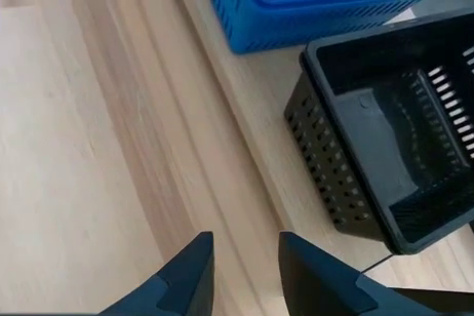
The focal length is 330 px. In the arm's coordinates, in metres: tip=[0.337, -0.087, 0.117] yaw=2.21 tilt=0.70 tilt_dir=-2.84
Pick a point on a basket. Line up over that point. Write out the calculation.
Basket: pixel (418, 144)
Spot straight below the gripper: (185, 266)
Offset right in the picture ~ 0.160 m
Offset up in the picture ~ 0.088 m
Picture right, in the arm's axes = (cos(yaw), sin(yaw)) = (cos(2.21), sin(2.21)) = (-0.597, 0.803)
Picture up, in the arm's axes = (-sin(yaw), cos(yaw)) = (-0.803, -0.597)
Move = offset right * picture right + offset up * picture up = 0.160 * (-0.597, 0.803) + 0.088 * (-0.803, -0.597) = (-0.166, 0.076) m
New position = tip + move = (0.337, -0.087) + (-0.166, 0.076) = (0.171, -0.011) m
Length of the move = sqrt((-0.166)**2 + 0.076**2) = 0.183 m
Already lined up (within 0.02 m)? 0.183 >= 0.02, so no
